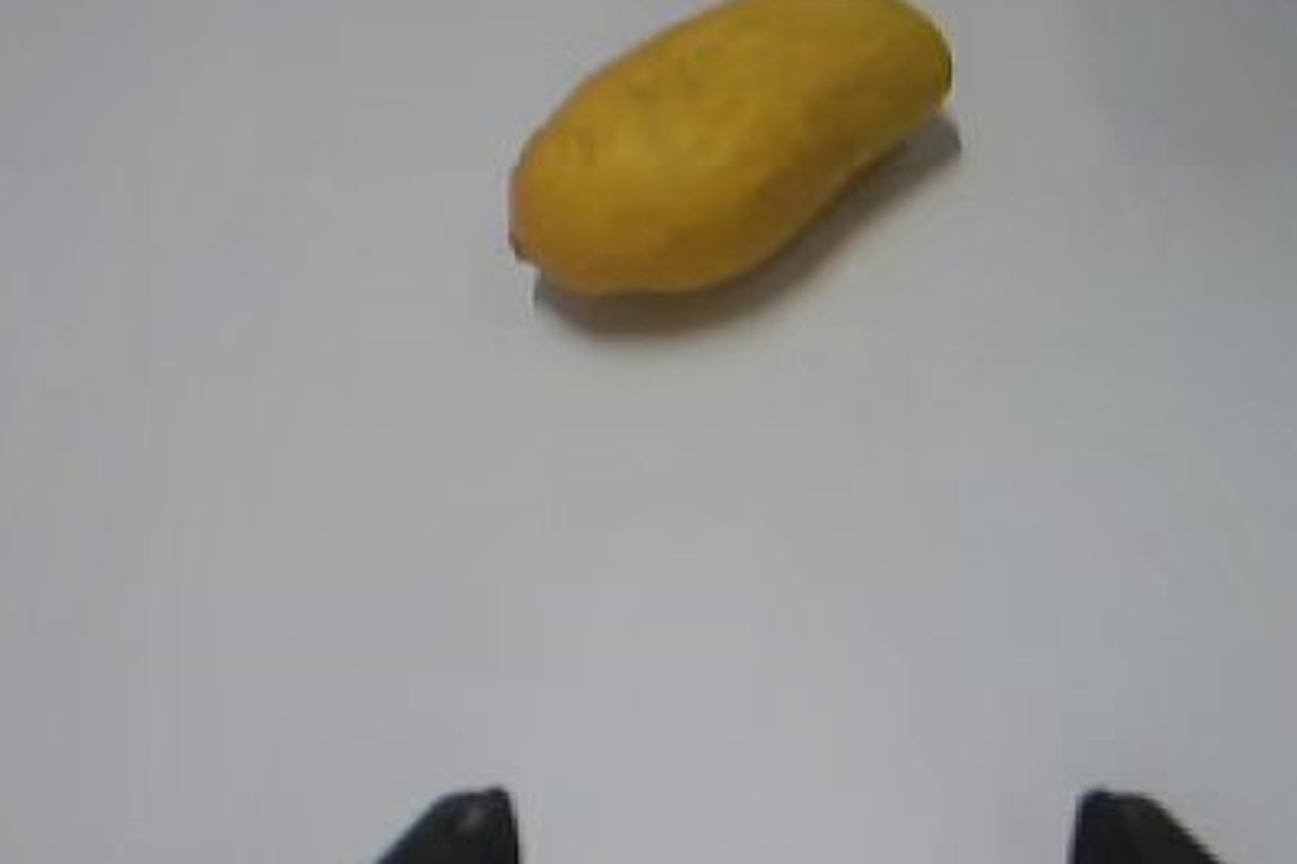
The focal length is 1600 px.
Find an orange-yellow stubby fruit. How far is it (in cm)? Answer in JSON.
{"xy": [734, 132], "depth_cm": 35.7}
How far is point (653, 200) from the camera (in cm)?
35.7
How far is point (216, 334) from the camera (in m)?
0.41
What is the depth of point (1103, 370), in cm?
38.1
